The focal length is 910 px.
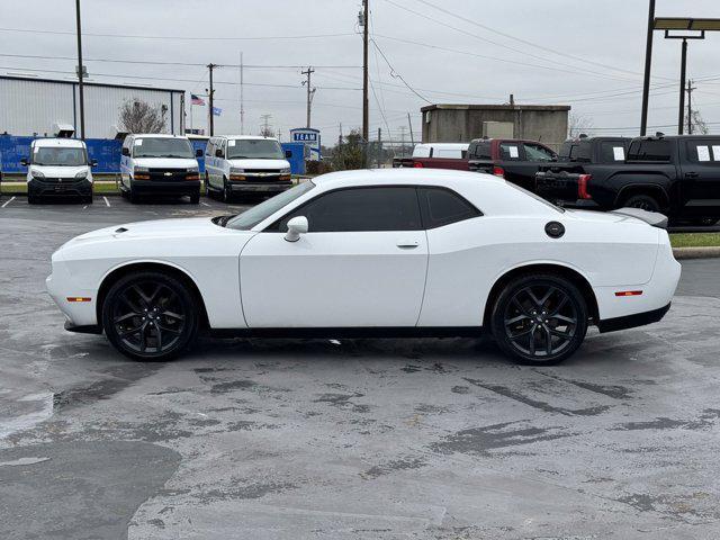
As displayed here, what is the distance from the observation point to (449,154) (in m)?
28.4

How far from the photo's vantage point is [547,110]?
3994 centimetres

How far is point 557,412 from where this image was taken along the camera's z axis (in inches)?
234

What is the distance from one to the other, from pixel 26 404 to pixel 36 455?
3.66ft

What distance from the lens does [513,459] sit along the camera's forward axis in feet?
16.3

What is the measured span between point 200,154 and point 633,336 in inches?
952

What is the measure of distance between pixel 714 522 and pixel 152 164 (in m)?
25.2

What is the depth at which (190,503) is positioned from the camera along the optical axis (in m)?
4.30

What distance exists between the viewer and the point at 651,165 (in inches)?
649

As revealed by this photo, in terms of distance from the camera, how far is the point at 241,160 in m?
28.5

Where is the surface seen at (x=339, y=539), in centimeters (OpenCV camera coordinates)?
(-9, 115, 391)

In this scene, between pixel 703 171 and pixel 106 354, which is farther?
pixel 703 171

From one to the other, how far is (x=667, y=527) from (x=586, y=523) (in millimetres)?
354

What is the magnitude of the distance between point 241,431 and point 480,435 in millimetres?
1421

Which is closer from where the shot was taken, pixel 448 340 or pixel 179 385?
pixel 179 385

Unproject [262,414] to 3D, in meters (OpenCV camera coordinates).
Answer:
(-0.62, 0.92, 5.79)

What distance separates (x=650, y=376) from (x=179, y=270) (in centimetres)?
371

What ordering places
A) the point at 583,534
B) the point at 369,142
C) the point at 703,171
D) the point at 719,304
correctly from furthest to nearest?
the point at 369,142, the point at 703,171, the point at 719,304, the point at 583,534

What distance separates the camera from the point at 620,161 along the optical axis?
1698 centimetres

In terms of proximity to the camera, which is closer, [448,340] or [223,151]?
[448,340]

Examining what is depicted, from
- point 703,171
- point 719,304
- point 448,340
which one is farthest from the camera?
point 703,171

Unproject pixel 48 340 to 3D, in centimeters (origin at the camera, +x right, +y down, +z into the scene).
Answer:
(-273, 62, 802)

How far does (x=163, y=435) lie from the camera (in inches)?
210
